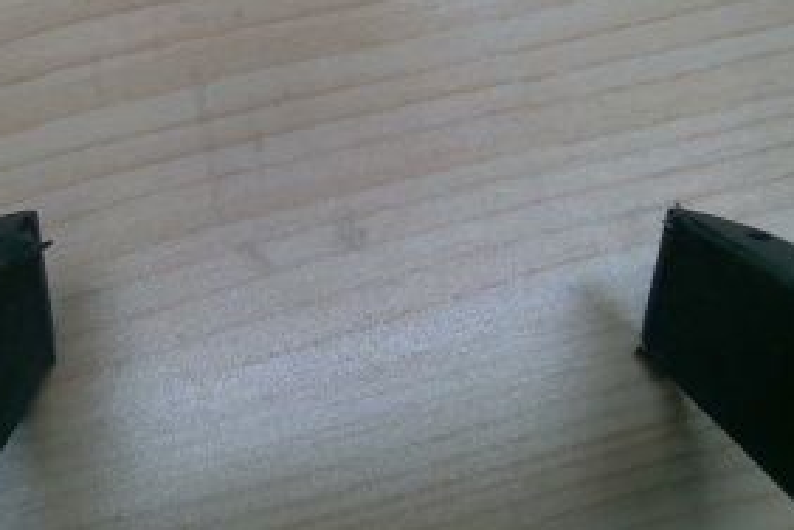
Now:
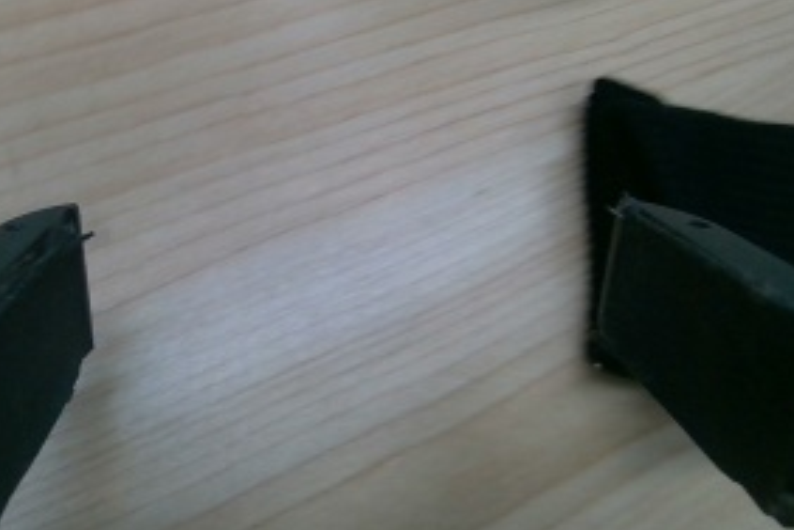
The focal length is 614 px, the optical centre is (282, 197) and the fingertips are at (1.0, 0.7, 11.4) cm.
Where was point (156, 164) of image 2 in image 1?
[420, 155]
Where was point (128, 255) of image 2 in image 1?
[386, 264]
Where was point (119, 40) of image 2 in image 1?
[376, 6]
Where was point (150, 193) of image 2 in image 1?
[413, 189]
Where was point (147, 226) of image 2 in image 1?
[414, 229]
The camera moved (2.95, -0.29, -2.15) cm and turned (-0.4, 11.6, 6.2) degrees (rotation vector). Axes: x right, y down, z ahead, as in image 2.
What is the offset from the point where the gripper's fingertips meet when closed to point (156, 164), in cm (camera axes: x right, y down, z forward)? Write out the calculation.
Same point in image 1: (420, 155)
Lens distortion: small
With the camera's turn undone = (420, 155) rotated by (0.4, -11.6, -6.2) degrees = (288, 144)
Shift in x = 288 - 156 = 132 px
Pixels from centre = 288 - 282 = 6 px
Depth = (focal length * move right - pixels from centre * move ahead) / shift = (614 * 2.95 - 6 * (-2.15)) / 132 = (1811.3 - (-12.9)) / 132 = 1824.2 / 132 = 13.8 cm
Right of the camera = (x - centre x) * depth / focal length = (156 - 282) * 13.8 / 614 = -2.8 cm
Down from the camera = (y - centre y) * depth / focal length = (164 - 197) * 13.8 / 614 = -0.7 cm
From the fingertips = (right, down, depth) - fingertips = (-2.8, -0.7, 13.8) - (1.0, 0.7, 11.4) = (-3.8, -1.4, 2.4) cm
Would closing now pinch that exact spot? no
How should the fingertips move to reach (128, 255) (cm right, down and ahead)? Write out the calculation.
Same point in image 1: (386, 264)
Lens distortion: small
With the camera's turn undone = (386, 264) rotated by (0.4, -11.6, -6.2) degrees = (267, 254)
Shift in x = 267 - 128 = 139 px
Pixels from centre = 267 - 282 = -15 px
Depth = (focal length * move right - pixels from centre * move ahead) / shift = (614 * 2.95 - (-15) * (-2.15)) / 139 = (1811.3 - 32.25) / 139 = 1779.05 / 139 = 12.8 cm
Right of the camera = (x - centre x) * depth / focal length = (128 - 282) * 12.8 / 614 = -3.2 cm
Down from the camera = (y - centre y) * depth / focal length = (255 - 197) * 12.8 / 614 = 1.2 cm
From the fingertips = (right, down, depth) - fingertips = (-3.2, 1.2, 12.8) - (1.0, 0.7, 11.4) = (-4.2, 0.5, 1.4) cm
Would closing now pinch that exact spot? maybe
